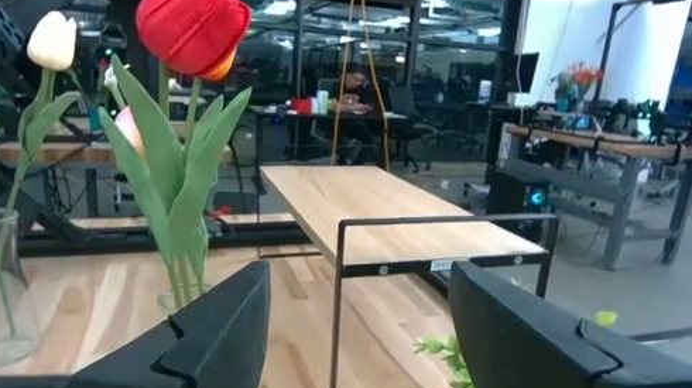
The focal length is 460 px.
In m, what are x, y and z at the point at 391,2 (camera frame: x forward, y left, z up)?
(4.888, -0.480, 2.019)

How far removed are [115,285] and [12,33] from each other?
1.048ft

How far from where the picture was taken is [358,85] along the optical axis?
14.996 ft

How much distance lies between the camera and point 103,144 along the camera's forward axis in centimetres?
159.6

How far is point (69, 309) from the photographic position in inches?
20.65

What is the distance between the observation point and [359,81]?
4573 millimetres

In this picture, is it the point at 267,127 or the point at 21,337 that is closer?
the point at 21,337

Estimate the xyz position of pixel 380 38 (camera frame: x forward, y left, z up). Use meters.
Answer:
(4.932, -0.365, 1.650)

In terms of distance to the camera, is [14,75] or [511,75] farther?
[511,75]

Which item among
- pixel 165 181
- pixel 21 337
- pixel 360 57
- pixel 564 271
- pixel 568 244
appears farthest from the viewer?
pixel 360 57

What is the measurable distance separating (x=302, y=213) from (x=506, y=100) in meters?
3.924

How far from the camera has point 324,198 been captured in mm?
551

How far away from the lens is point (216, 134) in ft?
0.724

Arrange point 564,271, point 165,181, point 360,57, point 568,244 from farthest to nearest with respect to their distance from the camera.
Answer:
point 360,57 > point 568,244 > point 564,271 > point 165,181

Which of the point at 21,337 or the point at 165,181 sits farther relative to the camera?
the point at 21,337

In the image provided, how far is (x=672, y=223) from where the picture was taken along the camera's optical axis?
3179 mm

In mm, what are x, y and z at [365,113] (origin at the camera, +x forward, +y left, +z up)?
(3946, -160, 685)

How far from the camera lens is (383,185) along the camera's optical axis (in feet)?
2.098

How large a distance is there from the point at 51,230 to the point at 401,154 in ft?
13.823

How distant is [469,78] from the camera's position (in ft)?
16.844

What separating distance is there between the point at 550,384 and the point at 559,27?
5.838m

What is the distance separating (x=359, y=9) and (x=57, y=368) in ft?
15.994

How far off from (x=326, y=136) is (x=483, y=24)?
2.564 meters
